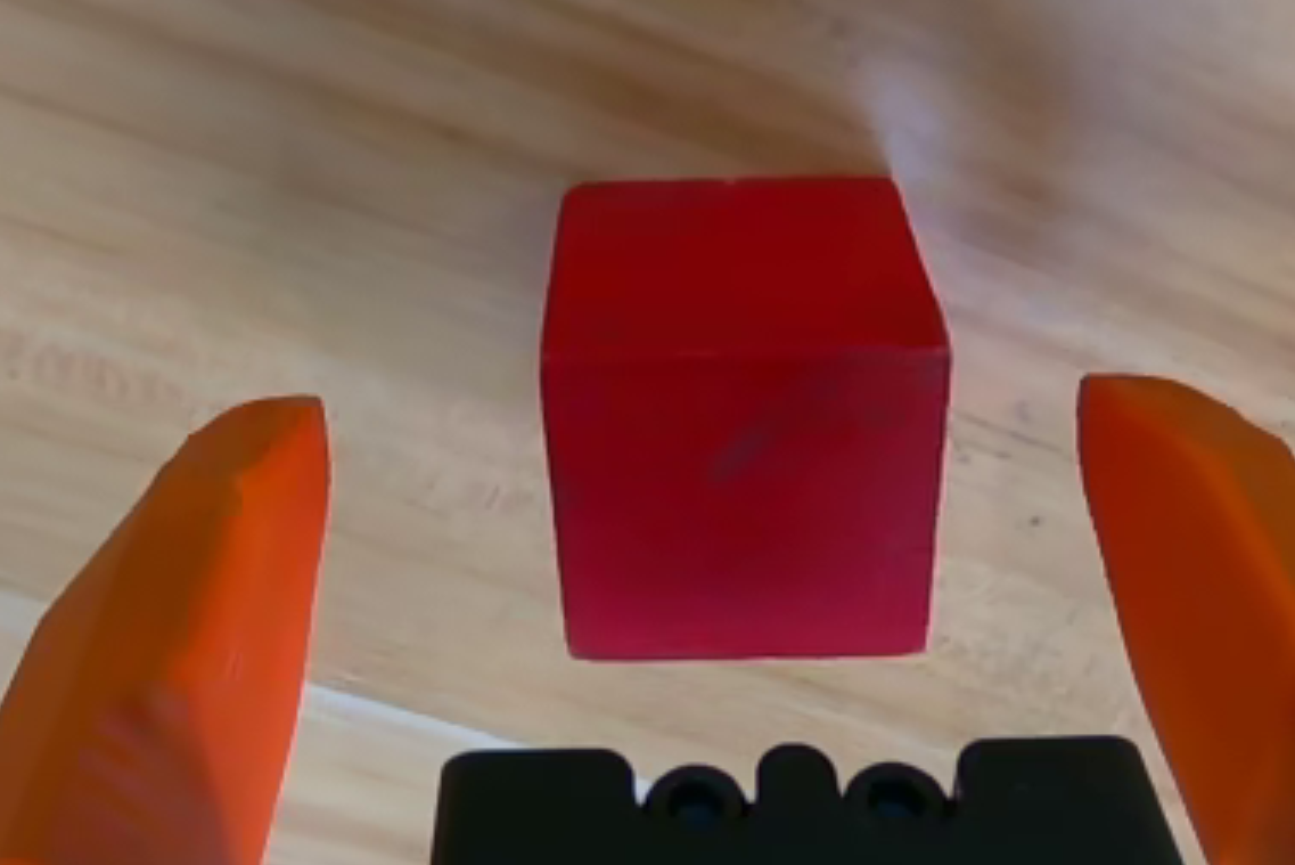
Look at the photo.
| the red cube observed depth (mm) | 131 |
| the red cube - width (mm) | 39 |
| length estimate for the red cube (mm) | 55 |
